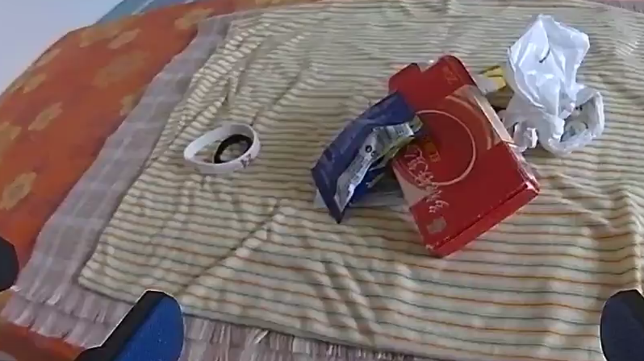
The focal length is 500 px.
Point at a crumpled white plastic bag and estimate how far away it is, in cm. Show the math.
Pixel: (553, 91)
Endpoints: (551, 153), (559, 21)
Size in the image = sqrt((559 - 551)^2 + (153 - 21)^2) = 132 px
Physical size ≈ 9.9 cm
Depth = focal length * physical size / size in the image = 500 * 9.9 / 132 = 37.5 cm
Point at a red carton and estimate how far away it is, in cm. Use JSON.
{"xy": [468, 170], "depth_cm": 31.6}
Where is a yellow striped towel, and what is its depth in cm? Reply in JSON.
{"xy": [605, 259], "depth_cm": 29.4}
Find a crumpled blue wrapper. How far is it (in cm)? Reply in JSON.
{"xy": [354, 163], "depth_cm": 35.2}
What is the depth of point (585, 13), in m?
0.543
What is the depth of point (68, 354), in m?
0.299
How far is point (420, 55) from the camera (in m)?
0.512
